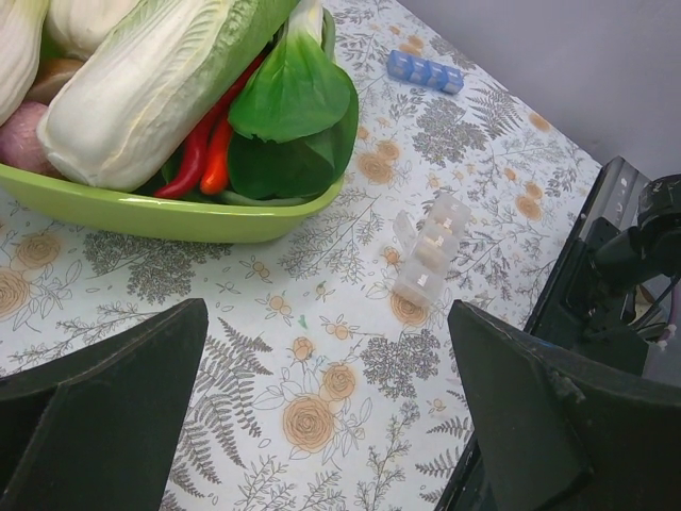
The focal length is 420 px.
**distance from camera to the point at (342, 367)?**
34.2 centimetres

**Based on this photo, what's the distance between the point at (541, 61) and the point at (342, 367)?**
62.5 centimetres

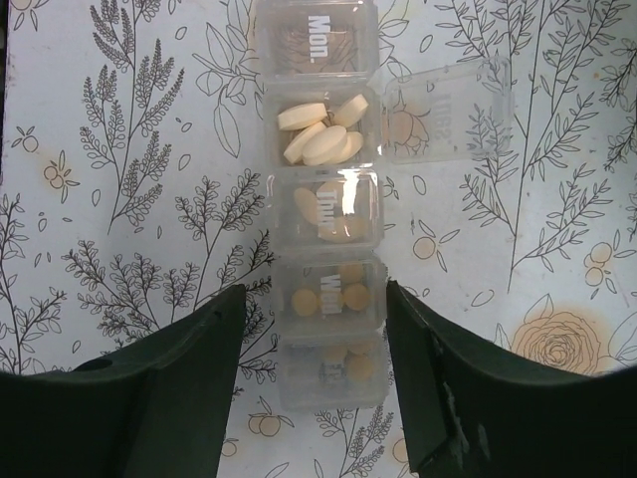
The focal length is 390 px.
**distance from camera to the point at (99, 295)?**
15.5 centimetres

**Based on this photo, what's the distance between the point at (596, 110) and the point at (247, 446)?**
20.1 centimetres

